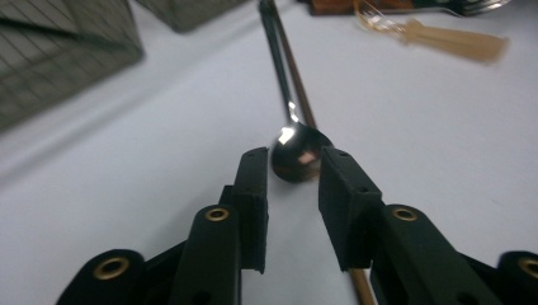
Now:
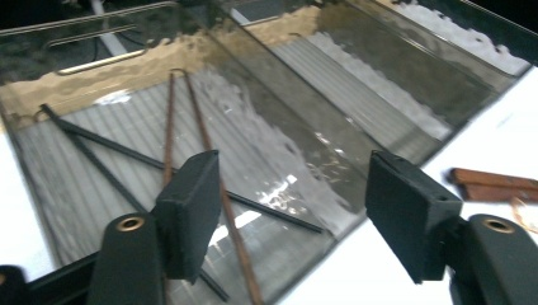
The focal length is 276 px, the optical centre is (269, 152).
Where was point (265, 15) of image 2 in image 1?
out of view
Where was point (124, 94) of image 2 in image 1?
out of view
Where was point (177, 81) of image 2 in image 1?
out of view
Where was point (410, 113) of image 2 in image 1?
out of view
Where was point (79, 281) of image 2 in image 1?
on the gripper
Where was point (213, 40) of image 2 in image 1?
out of view
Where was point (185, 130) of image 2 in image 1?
out of view
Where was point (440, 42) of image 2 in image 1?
out of view
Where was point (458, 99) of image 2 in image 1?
out of view
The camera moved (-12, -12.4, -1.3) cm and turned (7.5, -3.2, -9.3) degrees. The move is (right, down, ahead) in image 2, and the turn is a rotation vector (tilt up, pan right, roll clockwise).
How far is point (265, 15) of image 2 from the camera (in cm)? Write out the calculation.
In image 1: out of view, so can't triangulate
Estimated depth ≈ 35.7 cm
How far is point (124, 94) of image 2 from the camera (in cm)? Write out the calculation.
In image 1: out of view, so can't triangulate
Estimated depth ≈ 28.2 cm
